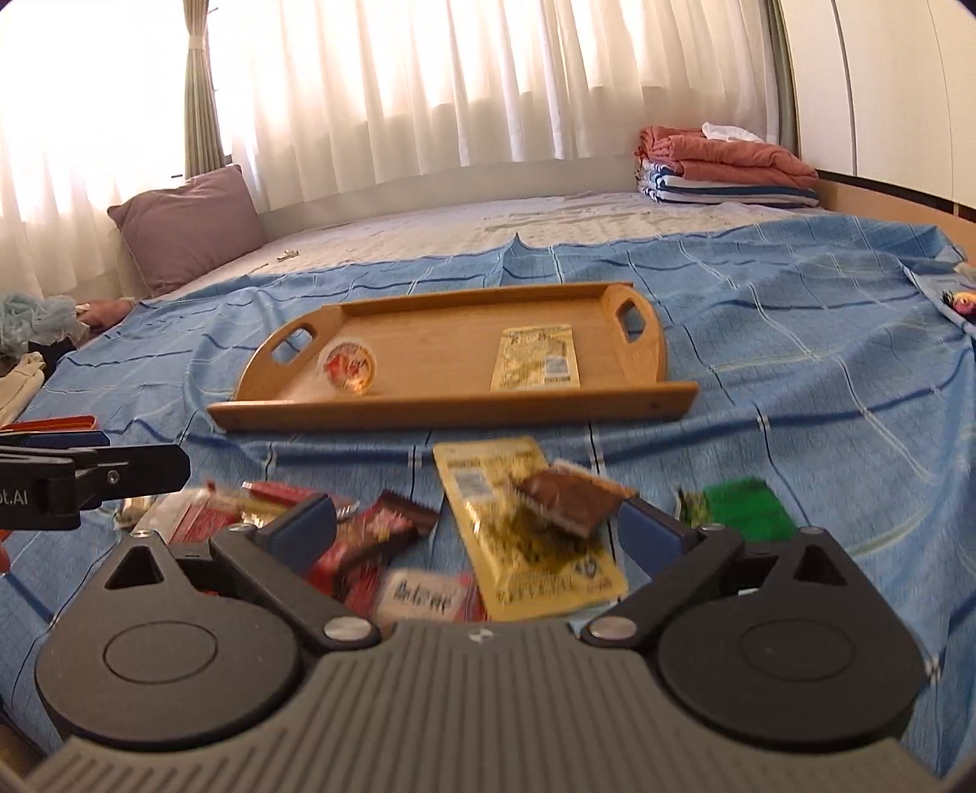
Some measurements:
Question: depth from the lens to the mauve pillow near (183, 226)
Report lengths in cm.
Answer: I'd say 125.3 cm.

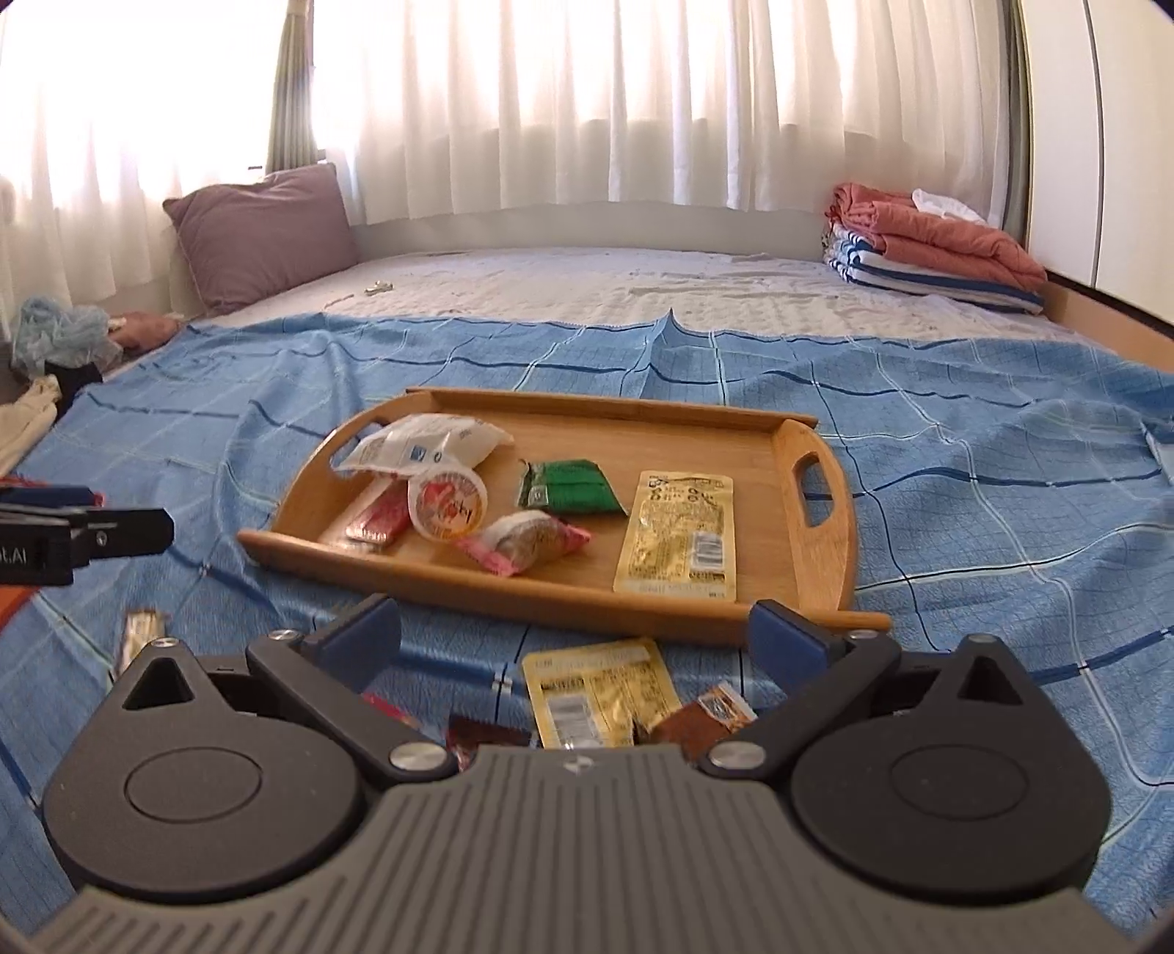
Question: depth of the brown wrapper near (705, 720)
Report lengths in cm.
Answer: I'd say 19.9 cm.

